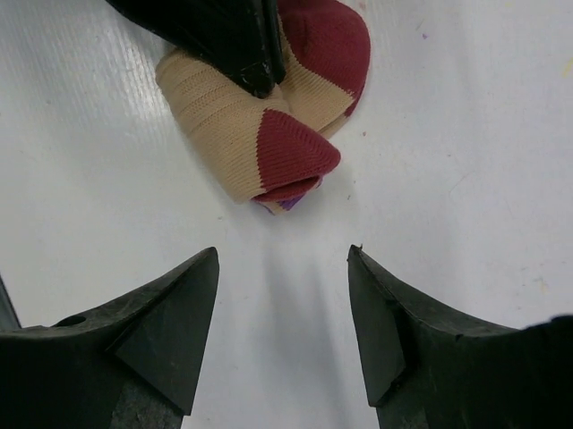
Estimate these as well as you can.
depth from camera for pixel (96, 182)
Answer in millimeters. 208
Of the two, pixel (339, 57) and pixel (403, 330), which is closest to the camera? pixel (403, 330)
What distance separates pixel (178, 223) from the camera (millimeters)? 215
